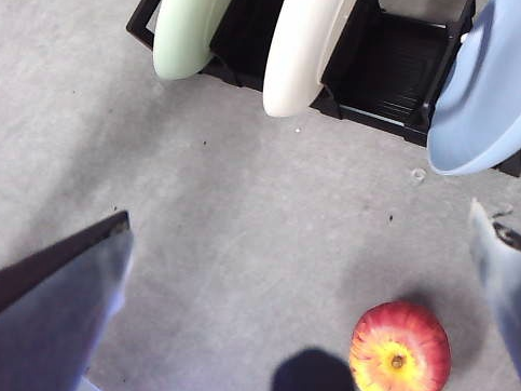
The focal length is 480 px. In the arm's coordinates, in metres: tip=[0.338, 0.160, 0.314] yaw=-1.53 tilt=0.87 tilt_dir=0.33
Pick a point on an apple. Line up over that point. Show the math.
Apple: pixel (399, 349)
Where the gripper would land: (412, 313)
Error right in the picture ≈ -0.011 m
Error up in the picture ≈ -0.023 m
Picture right, in the arm's axes = (cos(yaw), sin(yaw)) = (cos(-1.53), sin(-1.53)) = (0.041, -0.999)
Picture up, in the arm's axes = (-sin(yaw), cos(yaw)) = (0.999, 0.041)
Move = error right × picture right + error up × picture up = -0.011 × (0.041, -0.999) + (-0.023) × (0.999, 0.041) = (-0.023, 0.010) m
New position = tip + move = (0.338, 0.160) + (-0.023, 0.010) = (0.315, 0.170) m
Length of the move = √((-0.023)² + 0.010²) = 0.025 m
Already lined up (within 0.02 m)? 0.025 ≥ 0.02, so no
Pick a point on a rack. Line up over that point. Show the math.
Rack: pixel (391, 68)
Where the gripper would land: (412, 313)
Error right in the picture ≈ -0.006 m
Error up in the picture ≈ 0.222 m
Picture right, in the arm's axes = (cos(yaw), sin(yaw)) = (cos(-1.53), sin(-1.53)) = (0.041, -0.999)
Picture up, in the arm's axes = (-sin(yaw), cos(yaw)) = (0.999, 0.041)
Move = error right × picture right + error up × picture up = -0.006 × (0.041, -0.999) + 0.222 × (0.999, 0.041) = (0.222, 0.015) m
New position = tip + move = (0.338, 0.160) + (0.222, 0.015) = (0.560, 0.175) m
Length of the move = √(0.222² + 0.015²) = 0.223 m
Already lined up (within 0.02 m)? 0.223 ≥ 0.02, so no
